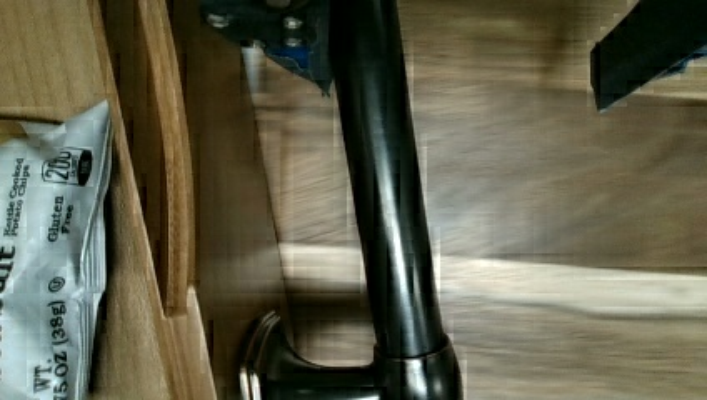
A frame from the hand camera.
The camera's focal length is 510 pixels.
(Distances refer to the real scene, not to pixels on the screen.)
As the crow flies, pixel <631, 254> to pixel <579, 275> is 0.023 m.
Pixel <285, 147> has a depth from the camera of 0.221 m.
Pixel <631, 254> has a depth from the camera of 0.221 m.
